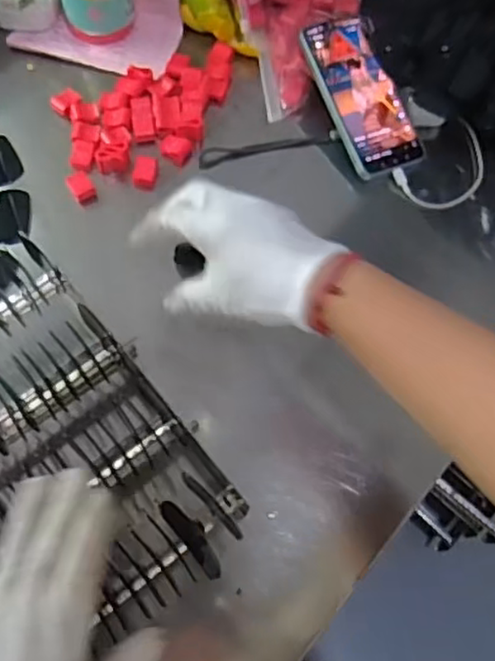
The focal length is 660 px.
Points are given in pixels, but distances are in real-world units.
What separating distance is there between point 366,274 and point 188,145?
1.028 feet

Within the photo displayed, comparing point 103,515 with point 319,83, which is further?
point 319,83

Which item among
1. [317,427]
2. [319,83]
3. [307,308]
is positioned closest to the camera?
[307,308]

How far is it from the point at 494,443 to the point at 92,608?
0.787 ft

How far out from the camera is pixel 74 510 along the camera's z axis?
37.5 centimetres

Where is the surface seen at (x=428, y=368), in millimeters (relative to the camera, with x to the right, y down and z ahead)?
(101, 21, 379)

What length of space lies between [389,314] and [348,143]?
1.023 feet

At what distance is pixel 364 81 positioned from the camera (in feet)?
2.153

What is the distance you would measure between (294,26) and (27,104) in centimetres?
28.4

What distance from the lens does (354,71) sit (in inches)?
25.89

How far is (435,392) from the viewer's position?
15.10 inches

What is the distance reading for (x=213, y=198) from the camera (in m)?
0.446

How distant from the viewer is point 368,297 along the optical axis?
389 mm

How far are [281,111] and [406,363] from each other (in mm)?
379

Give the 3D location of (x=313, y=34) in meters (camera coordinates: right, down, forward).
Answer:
(0.063, -0.286, 0.650)

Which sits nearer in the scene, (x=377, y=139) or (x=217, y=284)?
(x=217, y=284)

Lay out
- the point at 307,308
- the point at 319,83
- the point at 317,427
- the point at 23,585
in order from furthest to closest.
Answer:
1. the point at 317,427
2. the point at 319,83
3. the point at 307,308
4. the point at 23,585

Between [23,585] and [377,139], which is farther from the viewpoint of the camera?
[377,139]

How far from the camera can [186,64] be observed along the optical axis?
689mm

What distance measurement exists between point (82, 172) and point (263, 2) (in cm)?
26.1

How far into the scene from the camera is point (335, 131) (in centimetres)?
66.1

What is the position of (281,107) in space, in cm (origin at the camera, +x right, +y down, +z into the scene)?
(3.3, -22.4, 67.2)

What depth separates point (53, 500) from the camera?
1.243 ft
